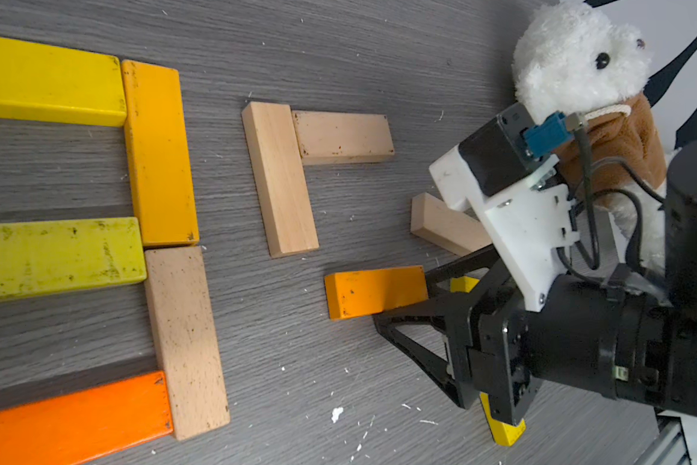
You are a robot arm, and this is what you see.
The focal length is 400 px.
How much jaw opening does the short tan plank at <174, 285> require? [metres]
0.031 m.
